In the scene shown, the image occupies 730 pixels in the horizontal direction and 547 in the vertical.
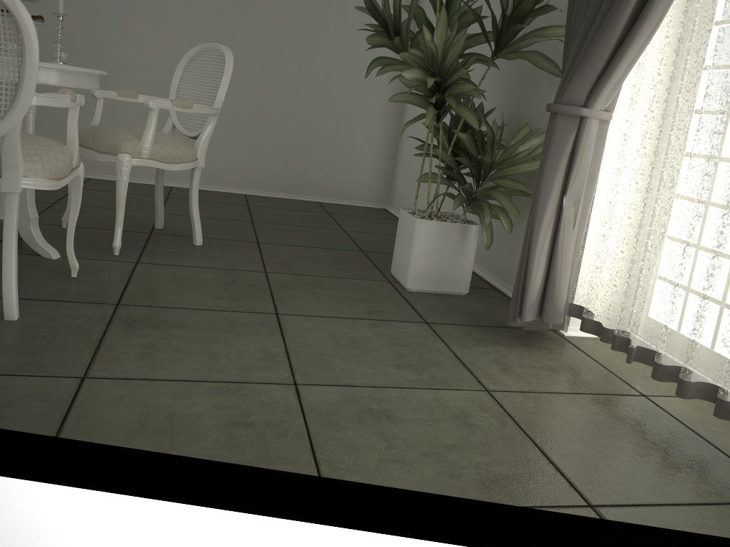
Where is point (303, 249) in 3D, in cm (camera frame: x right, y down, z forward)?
(-35, -14, 360)

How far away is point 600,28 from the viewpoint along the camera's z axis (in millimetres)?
2089

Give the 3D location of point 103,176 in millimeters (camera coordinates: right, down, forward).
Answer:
(-2073, -767, 4976)

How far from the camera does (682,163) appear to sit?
2.09 metres

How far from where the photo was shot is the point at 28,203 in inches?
107

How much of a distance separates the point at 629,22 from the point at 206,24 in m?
3.67

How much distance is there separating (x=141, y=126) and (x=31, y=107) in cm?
239

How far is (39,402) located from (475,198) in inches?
80.0

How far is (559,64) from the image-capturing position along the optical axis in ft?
9.66

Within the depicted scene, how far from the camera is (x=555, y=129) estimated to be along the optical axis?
92.0 inches

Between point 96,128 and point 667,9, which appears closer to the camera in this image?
point 667,9

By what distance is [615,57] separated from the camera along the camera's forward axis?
2124 millimetres

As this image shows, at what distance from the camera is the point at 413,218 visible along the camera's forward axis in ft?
9.94

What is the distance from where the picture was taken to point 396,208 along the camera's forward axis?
5.34 metres

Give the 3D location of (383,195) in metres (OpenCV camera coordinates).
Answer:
(0.16, -0.68, 5.54)

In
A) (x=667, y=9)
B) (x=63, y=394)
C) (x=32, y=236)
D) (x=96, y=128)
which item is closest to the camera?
(x=63, y=394)

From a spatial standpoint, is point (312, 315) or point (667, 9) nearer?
point (667, 9)

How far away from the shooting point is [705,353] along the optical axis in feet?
6.38

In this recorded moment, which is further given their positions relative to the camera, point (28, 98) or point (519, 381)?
point (519, 381)

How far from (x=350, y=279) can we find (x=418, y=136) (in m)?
2.14

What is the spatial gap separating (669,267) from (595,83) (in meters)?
0.69

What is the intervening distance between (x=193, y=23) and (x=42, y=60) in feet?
3.79

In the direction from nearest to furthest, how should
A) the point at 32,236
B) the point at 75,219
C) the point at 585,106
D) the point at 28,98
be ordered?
the point at 28,98 → the point at 585,106 → the point at 75,219 → the point at 32,236
